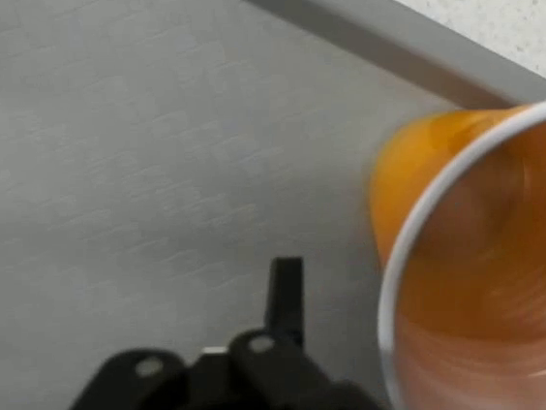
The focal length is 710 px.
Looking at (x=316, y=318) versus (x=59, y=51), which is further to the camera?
(x=316, y=318)

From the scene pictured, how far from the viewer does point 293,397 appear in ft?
0.336

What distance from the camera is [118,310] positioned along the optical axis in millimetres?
263

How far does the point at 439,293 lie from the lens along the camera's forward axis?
24.7 cm

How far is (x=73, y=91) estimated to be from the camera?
0.242m

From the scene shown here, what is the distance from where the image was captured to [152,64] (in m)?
0.240

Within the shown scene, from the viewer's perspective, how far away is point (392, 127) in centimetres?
24.8

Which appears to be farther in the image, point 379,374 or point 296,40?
point 379,374

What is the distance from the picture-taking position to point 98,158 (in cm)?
24.8

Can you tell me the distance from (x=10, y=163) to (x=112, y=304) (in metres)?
0.062

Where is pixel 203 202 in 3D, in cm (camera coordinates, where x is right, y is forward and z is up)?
(-2.4, 25.3, 0.1)

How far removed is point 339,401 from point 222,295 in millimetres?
168

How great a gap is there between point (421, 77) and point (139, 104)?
0.317 feet

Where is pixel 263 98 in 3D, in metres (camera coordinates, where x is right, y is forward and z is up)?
(-0.003, 0.244, 0.037)

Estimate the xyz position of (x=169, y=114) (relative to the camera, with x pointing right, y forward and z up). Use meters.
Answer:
(-0.035, 0.245, 0.031)

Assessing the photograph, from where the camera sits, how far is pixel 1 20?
9.27 inches

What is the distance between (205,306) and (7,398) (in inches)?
3.29

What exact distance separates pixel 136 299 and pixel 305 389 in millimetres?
165

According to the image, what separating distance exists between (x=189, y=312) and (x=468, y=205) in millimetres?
109

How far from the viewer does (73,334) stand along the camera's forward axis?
0.265 meters
